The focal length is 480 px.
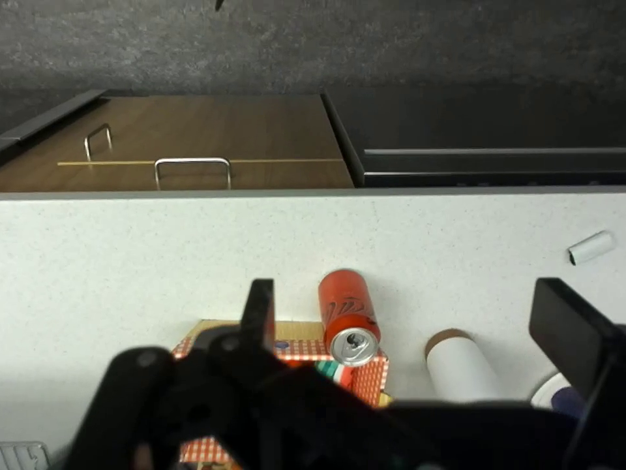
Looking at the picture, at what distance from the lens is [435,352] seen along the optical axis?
0.67 metres

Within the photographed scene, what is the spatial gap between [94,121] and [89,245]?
1.691ft

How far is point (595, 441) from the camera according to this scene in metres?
0.08

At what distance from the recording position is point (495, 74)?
4.578 ft

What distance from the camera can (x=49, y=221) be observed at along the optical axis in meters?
0.58

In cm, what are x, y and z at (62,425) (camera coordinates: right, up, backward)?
(-38.1, -28.9, -72.4)

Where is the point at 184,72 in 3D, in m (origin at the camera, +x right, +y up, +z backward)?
(-0.366, 0.461, -1.357)

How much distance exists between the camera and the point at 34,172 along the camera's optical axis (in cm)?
70.8

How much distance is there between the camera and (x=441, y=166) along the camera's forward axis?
651 millimetres

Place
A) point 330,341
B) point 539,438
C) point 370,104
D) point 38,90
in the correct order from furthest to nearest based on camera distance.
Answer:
point 38,90 → point 370,104 → point 330,341 → point 539,438

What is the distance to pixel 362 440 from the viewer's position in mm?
78

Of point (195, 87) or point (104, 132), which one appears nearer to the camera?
point (104, 132)

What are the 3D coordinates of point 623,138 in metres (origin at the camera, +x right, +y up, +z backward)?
(0.490, 0.152, -0.764)

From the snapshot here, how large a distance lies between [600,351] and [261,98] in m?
1.23

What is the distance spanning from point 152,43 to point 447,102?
2.684 feet

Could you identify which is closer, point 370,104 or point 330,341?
point 330,341

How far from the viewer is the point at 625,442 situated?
7.7 cm

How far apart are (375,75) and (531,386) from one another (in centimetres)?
95.3

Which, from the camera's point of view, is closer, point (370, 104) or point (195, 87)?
point (370, 104)

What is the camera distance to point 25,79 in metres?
1.35

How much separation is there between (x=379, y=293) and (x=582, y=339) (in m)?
0.52

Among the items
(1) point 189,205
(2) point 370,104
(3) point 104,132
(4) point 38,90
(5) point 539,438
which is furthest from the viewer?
(4) point 38,90

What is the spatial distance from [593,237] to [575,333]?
569mm
